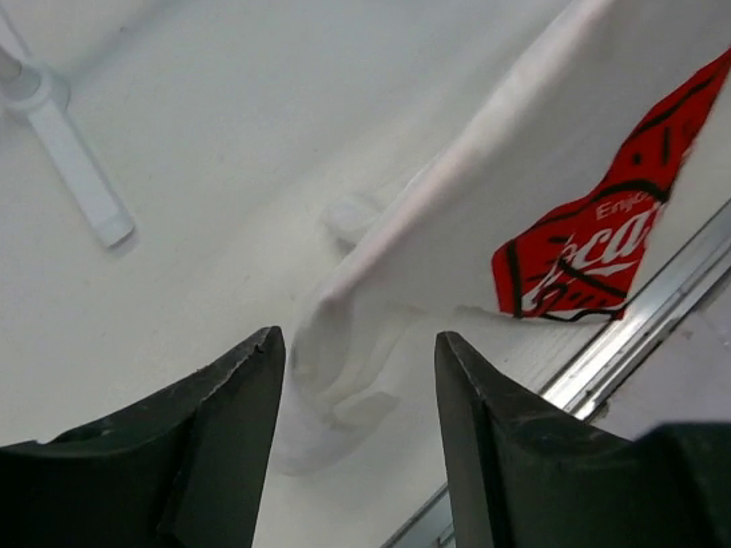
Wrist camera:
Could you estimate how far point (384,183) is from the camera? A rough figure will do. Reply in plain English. 482 millimetres from the camera.
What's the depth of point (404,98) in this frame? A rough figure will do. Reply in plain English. Somewhere near 499 millimetres.
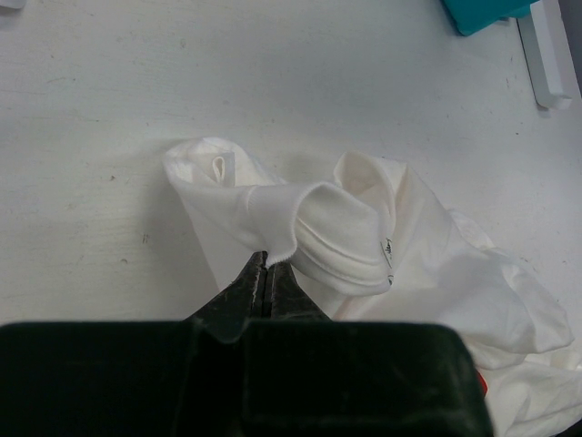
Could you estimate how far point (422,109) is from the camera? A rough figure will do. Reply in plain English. 380 millimetres from the camera.
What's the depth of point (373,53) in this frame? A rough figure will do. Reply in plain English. Somewhere near 361 millimetres.
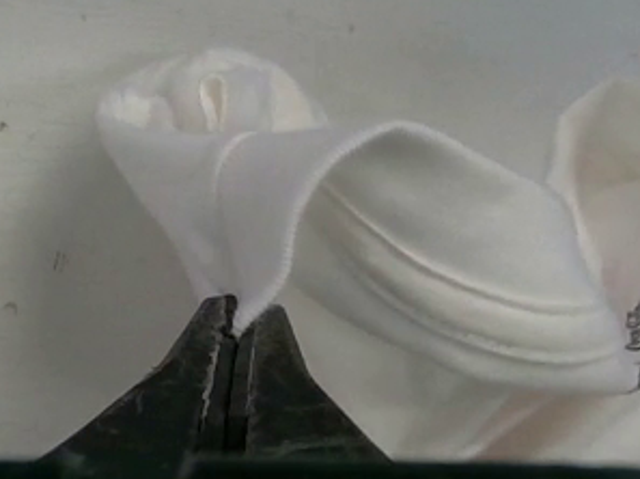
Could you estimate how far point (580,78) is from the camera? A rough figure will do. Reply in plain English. 362 millimetres from the camera.
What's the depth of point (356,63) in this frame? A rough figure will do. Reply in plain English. Somewhere near 314 millimetres.
